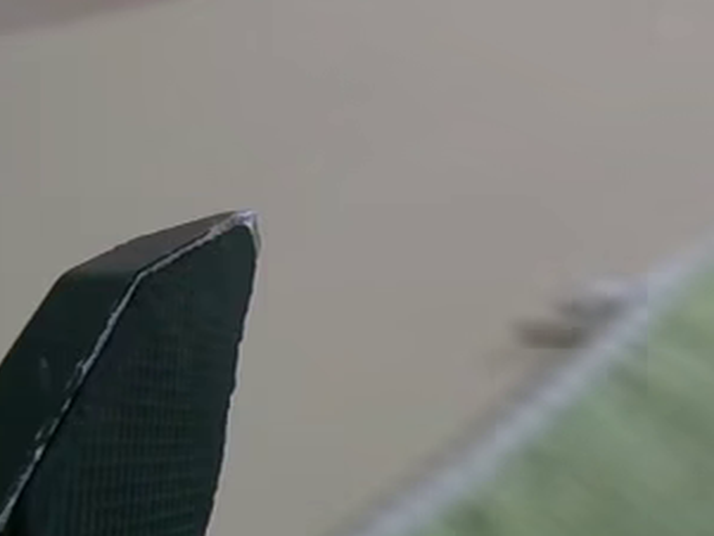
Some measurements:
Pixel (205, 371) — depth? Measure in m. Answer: About 0.09 meters.
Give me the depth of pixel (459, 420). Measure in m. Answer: About 0.25 meters.
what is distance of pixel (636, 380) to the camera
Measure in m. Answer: About 0.27 meters.
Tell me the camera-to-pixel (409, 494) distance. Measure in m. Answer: About 0.23 meters.
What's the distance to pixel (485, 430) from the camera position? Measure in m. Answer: About 0.25 meters.
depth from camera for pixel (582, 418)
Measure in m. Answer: About 0.26 meters.
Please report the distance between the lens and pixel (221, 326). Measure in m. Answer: About 0.10 meters.
